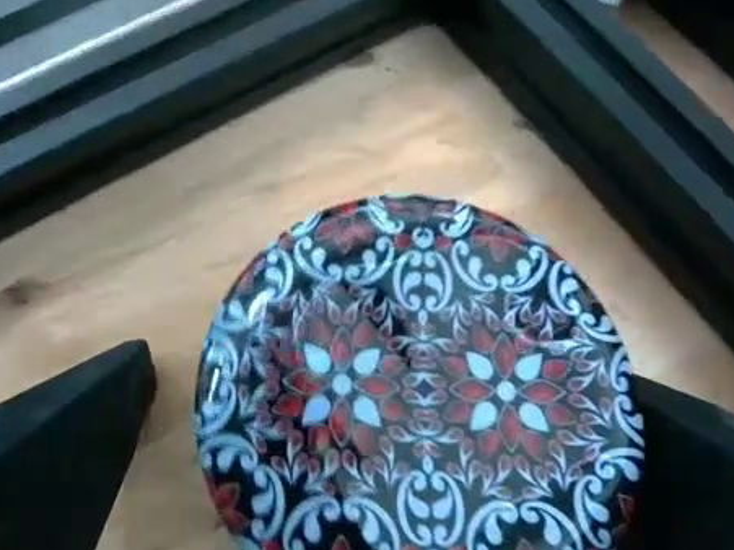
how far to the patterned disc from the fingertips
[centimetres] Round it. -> 4 cm
